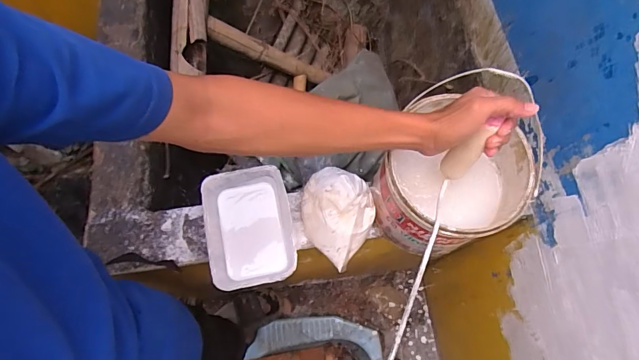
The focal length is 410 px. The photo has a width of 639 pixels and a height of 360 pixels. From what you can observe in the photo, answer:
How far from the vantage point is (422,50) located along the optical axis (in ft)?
3.52

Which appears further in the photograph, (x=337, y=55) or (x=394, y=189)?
(x=337, y=55)

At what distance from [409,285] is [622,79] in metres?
0.97

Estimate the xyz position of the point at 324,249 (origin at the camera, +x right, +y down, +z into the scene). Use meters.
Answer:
(0.008, 0.107, 0.634)

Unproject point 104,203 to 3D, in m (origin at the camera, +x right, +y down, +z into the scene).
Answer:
(-0.352, 0.039, 0.672)

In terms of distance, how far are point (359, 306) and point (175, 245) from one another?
2.605 feet

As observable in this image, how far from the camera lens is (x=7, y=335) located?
0.855 feet

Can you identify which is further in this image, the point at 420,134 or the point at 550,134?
the point at 550,134

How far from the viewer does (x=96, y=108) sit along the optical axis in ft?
0.89

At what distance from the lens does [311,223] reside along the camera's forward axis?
2.084 ft

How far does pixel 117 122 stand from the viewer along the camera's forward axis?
28.9 centimetres

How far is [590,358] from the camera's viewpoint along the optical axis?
0.58m

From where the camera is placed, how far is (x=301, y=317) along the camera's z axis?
4.184 ft

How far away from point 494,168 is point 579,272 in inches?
7.25

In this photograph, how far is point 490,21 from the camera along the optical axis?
0.72 metres

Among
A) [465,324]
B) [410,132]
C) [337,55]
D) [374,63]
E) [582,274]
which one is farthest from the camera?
[337,55]

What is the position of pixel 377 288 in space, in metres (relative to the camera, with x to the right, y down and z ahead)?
(0.186, 0.345, 1.305)

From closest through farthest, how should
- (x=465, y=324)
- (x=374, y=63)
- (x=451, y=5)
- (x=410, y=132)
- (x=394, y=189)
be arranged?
(x=410, y=132), (x=394, y=189), (x=451, y=5), (x=465, y=324), (x=374, y=63)

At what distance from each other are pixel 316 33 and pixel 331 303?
880 millimetres

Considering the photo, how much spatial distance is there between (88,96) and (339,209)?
415mm

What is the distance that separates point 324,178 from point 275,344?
790 mm

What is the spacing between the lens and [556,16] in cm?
56.0
